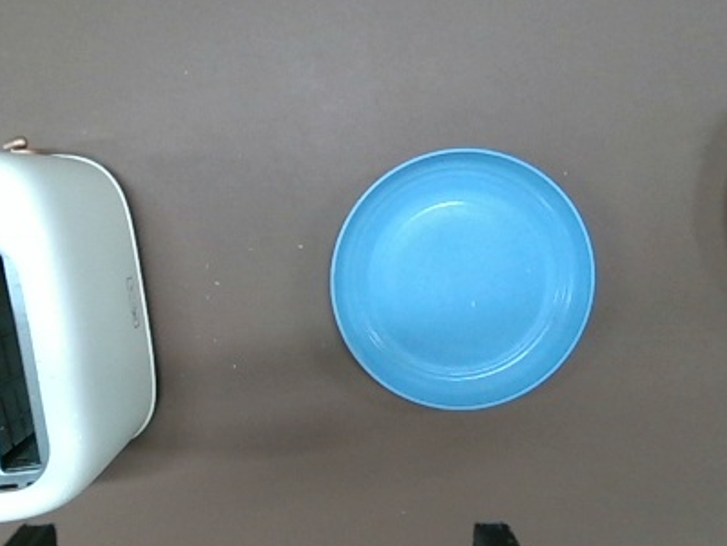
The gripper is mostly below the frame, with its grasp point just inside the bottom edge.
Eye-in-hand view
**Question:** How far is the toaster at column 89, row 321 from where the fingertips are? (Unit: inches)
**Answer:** 11.8 in

